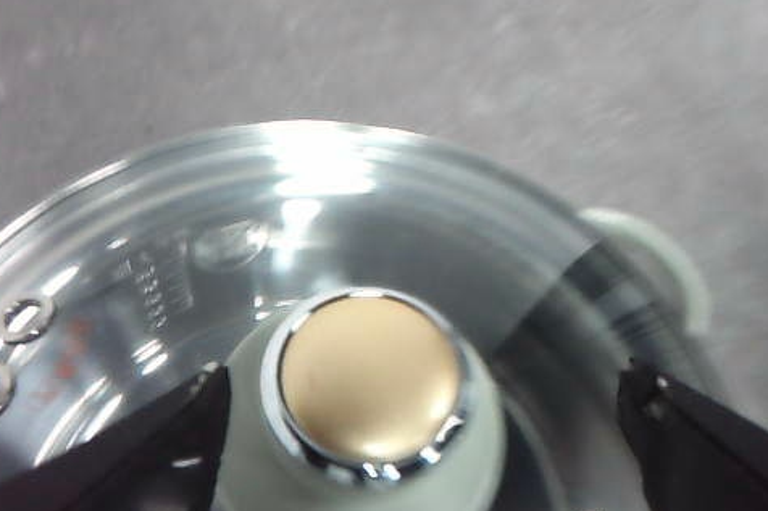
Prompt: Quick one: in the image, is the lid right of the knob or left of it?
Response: left

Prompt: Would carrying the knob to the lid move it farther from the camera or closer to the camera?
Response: farther

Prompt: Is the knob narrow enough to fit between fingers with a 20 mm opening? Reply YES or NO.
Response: NO

